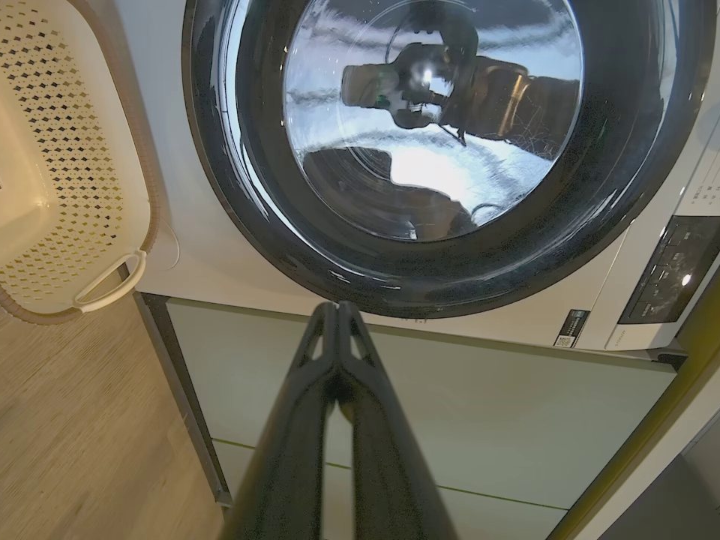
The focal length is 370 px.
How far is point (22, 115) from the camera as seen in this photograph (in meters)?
0.402

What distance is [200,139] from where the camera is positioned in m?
0.406

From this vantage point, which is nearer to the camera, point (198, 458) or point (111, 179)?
point (111, 179)

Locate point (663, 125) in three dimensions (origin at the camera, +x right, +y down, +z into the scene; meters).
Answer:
(0.283, -0.135, 0.343)

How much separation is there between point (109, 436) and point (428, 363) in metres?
0.581

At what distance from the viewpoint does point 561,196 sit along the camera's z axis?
0.418 metres

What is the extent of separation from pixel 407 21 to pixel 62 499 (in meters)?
0.826

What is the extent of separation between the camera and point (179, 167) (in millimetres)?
471

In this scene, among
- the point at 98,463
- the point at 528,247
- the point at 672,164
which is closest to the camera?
the point at 672,164

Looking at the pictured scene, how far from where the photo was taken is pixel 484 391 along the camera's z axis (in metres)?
0.589

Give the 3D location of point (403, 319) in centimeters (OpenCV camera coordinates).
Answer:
(6.2, 7.3, 53.9)

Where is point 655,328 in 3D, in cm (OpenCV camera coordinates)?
(38.2, 7.5, 48.6)

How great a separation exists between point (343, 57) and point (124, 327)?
584 millimetres

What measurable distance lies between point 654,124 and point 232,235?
1.628 ft

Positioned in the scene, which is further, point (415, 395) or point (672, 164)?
point (415, 395)

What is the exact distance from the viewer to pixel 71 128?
0.420m

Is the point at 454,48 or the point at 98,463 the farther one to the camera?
the point at 98,463

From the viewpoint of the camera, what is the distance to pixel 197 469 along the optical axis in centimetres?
96.7

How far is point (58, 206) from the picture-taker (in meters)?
0.461

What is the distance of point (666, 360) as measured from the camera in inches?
20.00

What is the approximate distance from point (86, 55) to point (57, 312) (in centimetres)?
28.1

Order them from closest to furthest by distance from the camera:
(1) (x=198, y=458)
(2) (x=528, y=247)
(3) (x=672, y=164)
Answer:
(3) (x=672, y=164), (2) (x=528, y=247), (1) (x=198, y=458)

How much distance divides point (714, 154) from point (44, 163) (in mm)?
768
